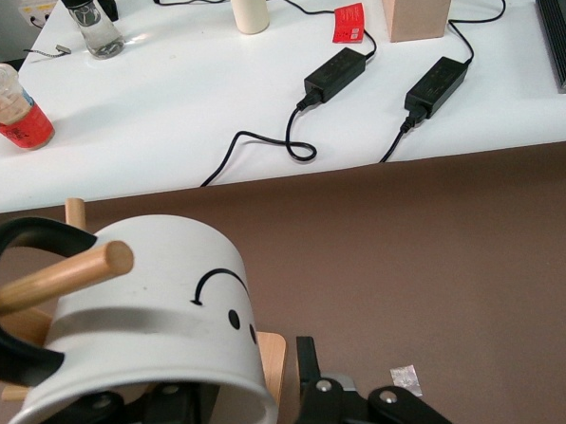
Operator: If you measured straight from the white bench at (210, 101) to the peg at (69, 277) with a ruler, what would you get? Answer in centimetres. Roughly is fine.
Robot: 59
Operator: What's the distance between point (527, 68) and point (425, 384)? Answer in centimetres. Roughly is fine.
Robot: 52
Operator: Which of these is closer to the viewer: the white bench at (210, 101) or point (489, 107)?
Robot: point (489, 107)
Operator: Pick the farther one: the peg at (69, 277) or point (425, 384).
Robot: point (425, 384)
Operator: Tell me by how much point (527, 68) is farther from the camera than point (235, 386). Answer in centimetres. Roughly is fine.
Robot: 46
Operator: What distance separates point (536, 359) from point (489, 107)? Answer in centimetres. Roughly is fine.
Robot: 37
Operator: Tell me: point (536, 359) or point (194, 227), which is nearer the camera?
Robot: point (194, 227)
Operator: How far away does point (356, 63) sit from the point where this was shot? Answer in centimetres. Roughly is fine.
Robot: 61
